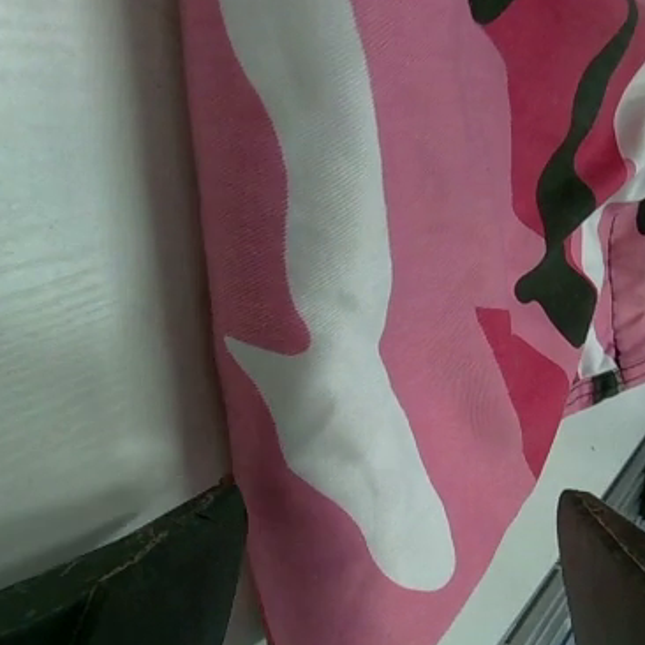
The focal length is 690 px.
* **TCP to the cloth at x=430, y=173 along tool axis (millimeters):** 60
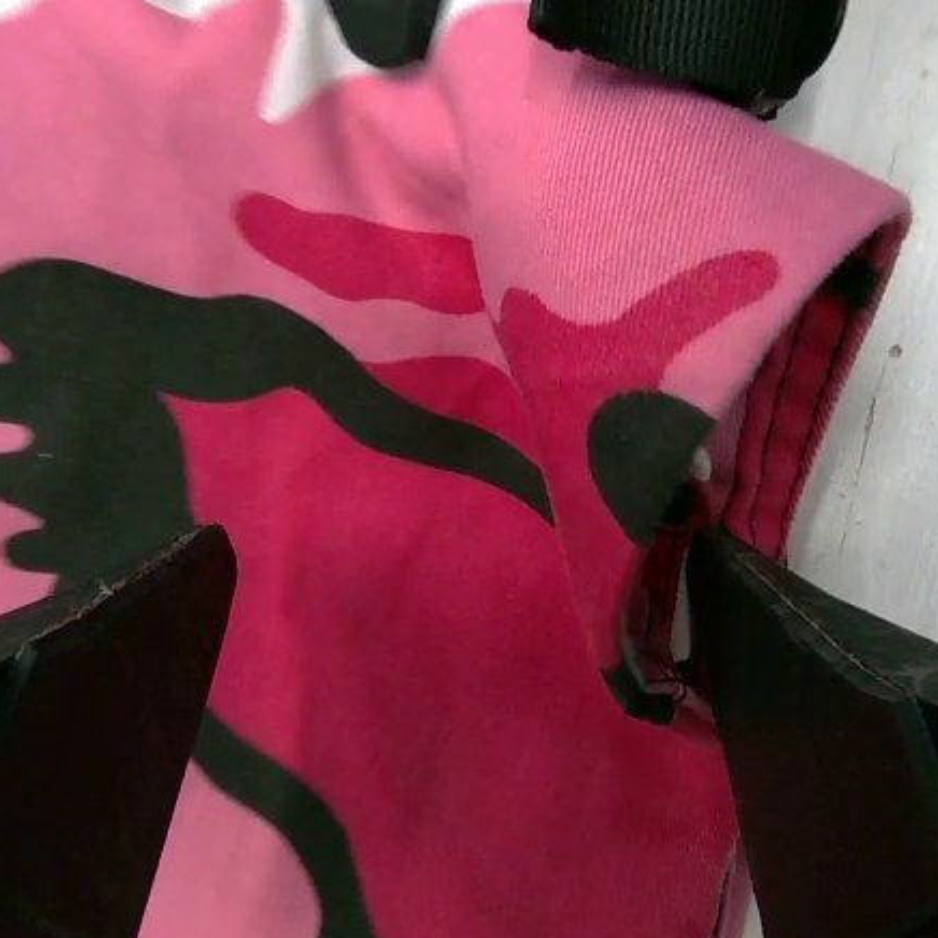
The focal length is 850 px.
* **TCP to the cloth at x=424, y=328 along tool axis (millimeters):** 49
